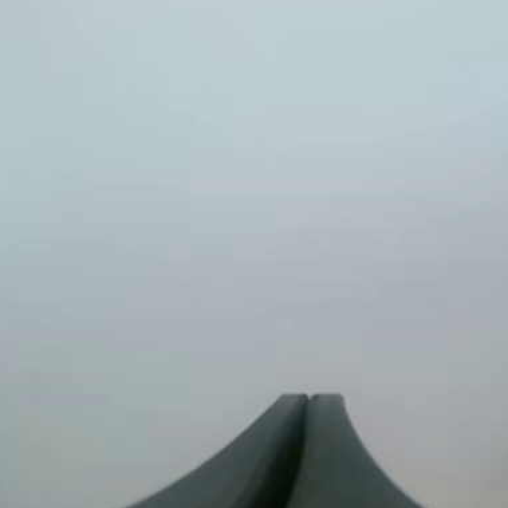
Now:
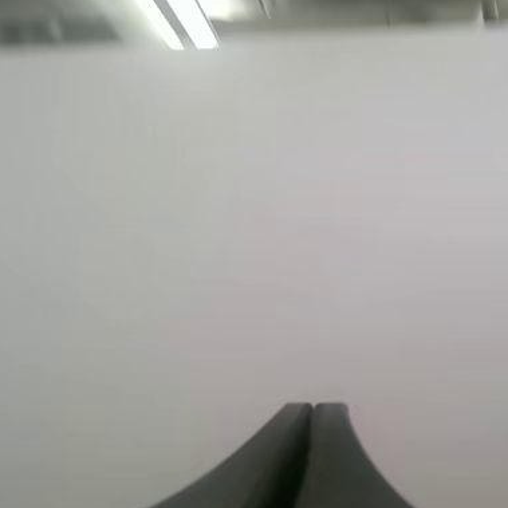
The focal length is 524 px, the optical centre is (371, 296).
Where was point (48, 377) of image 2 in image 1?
[101, 160]
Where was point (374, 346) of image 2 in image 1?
[379, 91]
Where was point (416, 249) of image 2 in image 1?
[405, 0]
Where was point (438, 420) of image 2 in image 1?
[446, 149]
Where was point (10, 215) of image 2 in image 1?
[54, 26]
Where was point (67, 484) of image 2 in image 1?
[125, 249]
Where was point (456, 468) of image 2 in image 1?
[469, 192]
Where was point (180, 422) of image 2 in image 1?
[215, 182]
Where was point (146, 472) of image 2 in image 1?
[191, 230]
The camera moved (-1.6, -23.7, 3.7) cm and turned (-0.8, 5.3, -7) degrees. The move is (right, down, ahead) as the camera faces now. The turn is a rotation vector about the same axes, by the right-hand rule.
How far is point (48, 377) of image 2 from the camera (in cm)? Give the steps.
In image 1: (101, 160)
Lens distortion: small
Without the rotation = (101, 160) rotated by (0.8, -5.3, 7) degrees = (56, 108)
Disparity in y = 108 - 377 = -269 px
Pixels from centre = 108 - 296 = -188 px
Depth = (focal length × move down - pixels from centre × move ahead) / disparity = (524 × (-23.7) - (-188) × 3.7) / (-269) = (-12418.8 - (-695.6)) / (-269) = -11723.2 / (-269) = 43.6 cm
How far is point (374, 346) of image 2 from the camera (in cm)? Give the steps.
In image 1: (379, 91)
Lens distortion: small
Without the rotation = (379, 91) rotated by (0.8, -5.3, 7) degrees = (356, 82)
Disparity in y = 82 - 346 = -264 px
Pixels from centre = 82 - 296 = -214 px
Depth = (focal length × move down - pixels from centre × move ahead) / disparity = (524 × (-23.7) - (-214) × 3.7) / (-264) = (-12418.8 - (-791.8)) / (-264) = -11627 / (-264) = 44.0 cm
